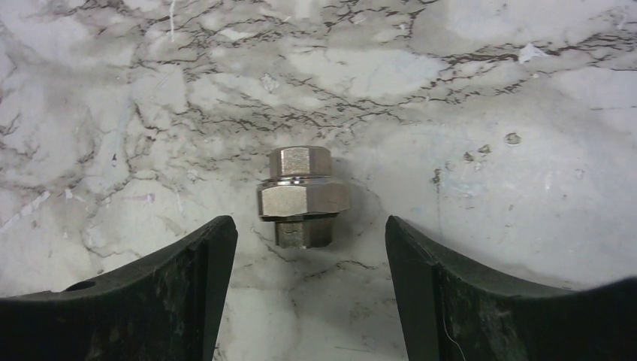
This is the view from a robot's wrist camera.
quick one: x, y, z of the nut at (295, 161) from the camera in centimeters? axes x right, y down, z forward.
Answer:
(-1.0, -0.9, 13.6)
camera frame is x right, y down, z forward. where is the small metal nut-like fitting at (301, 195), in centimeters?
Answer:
(-0.7, 0.5, 12.5)
